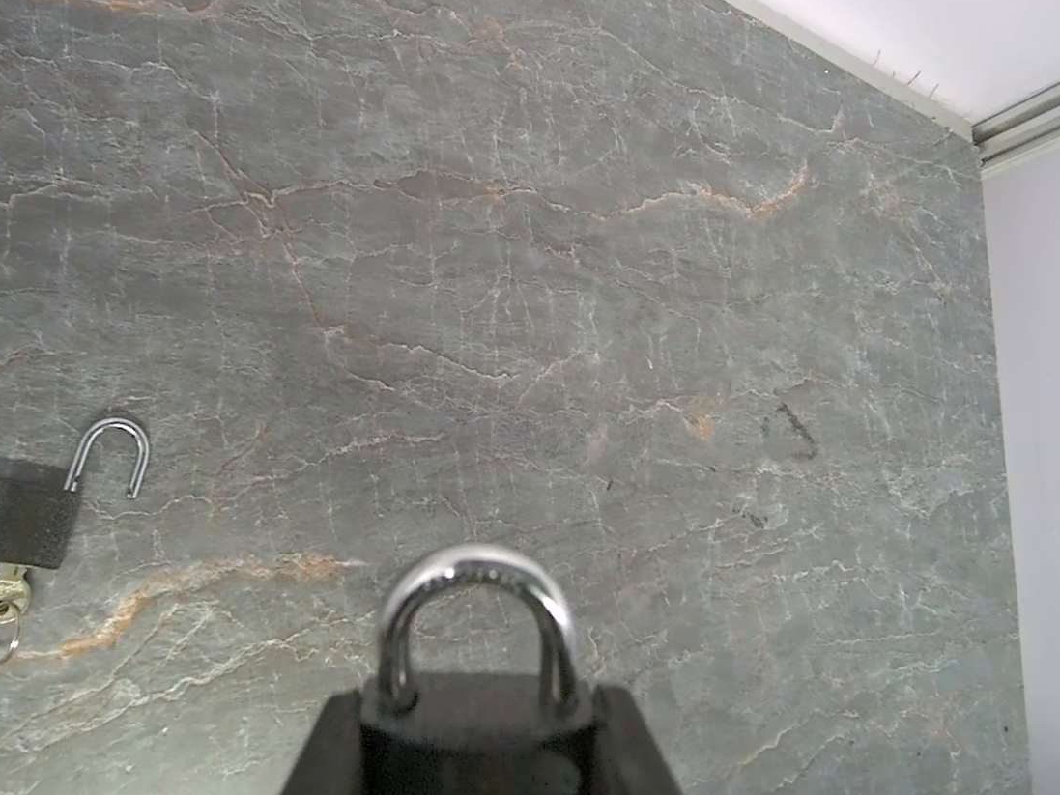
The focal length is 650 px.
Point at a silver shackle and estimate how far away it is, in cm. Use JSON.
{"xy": [416, 587], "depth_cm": 8.7}
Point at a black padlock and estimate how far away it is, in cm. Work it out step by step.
Position in the image: (474, 745)
Endpoints: (361, 724), (592, 724)
Apparent span = 592 − 361 = 231 px
Real span ≈ 2.9 cm
Depth = focal length × real span / apparent span = 650 × 2.9 / 231 = 8.2 cm
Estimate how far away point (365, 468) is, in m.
0.31
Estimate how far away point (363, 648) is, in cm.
29.5
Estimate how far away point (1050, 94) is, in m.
0.57
